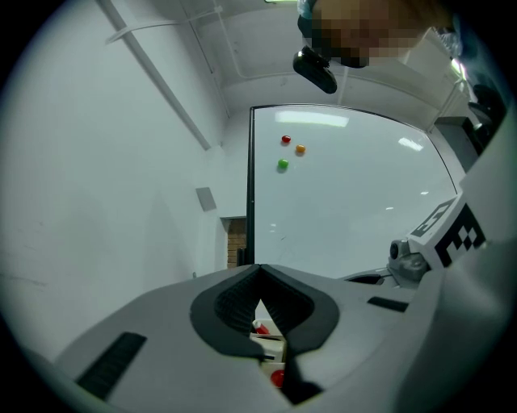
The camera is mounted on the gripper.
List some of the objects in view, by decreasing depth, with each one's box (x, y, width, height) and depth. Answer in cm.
1. green magnet: [278, 159, 10, 10]; 31.9 cm
2. whiteboard: [248, 105, 208, 173]; 28.8 cm

